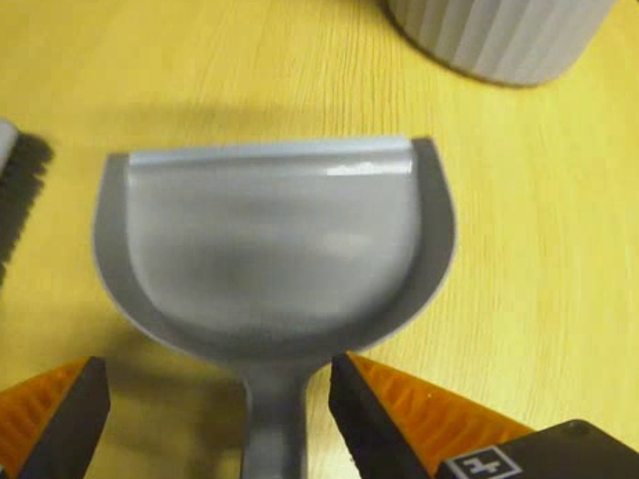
Compare the depth of point 396,438 and point 544,312. Which is farther?
=> point 544,312
farther from camera: point 73,53 than point 367,427?
=> yes
Can you tell how far point 82,417 is from the camera, in millimetres? Roughly is fine.
=> 111
Give the depth of point 478,302 relative to the camera. Measure in millimetres. Roughly is fine.
=> 230
